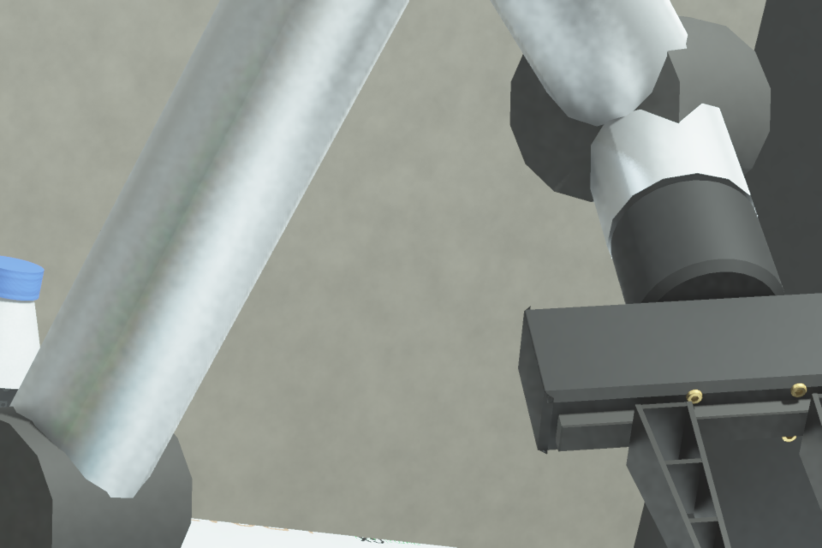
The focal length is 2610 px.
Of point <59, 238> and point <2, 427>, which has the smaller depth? point <2, 427>
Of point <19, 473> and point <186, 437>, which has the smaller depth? point <19, 473>
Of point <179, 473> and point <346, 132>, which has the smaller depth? point <179, 473>
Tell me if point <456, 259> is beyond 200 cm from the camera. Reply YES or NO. YES
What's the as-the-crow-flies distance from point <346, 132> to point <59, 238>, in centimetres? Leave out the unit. 43
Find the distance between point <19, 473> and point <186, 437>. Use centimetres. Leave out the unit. 285
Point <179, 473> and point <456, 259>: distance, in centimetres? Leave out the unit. 288
